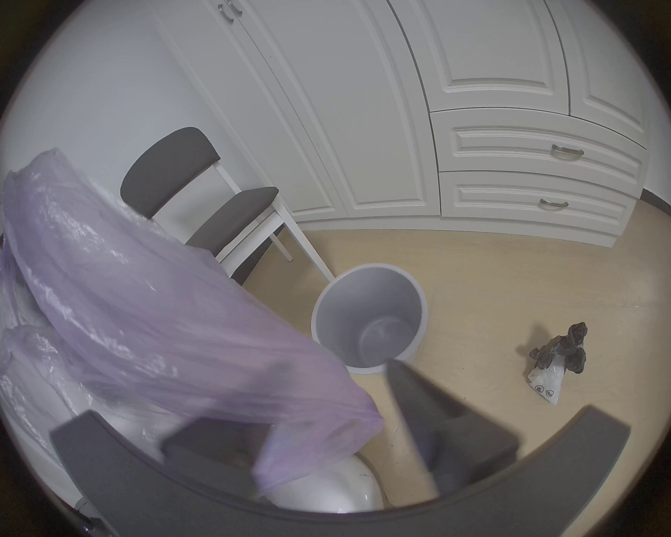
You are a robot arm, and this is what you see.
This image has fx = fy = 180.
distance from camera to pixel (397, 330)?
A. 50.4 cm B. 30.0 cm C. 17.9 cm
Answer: A. 50.4 cm
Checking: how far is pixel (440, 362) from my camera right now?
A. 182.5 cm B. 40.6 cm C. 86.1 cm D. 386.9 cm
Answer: B. 40.6 cm
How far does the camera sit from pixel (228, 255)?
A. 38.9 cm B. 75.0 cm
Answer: A. 38.9 cm
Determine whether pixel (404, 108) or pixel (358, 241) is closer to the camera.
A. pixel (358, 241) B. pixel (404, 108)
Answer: B. pixel (404, 108)
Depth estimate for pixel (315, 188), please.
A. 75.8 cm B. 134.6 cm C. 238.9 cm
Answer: A. 75.8 cm
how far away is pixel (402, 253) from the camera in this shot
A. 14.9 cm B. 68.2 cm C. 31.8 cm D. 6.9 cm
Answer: B. 68.2 cm
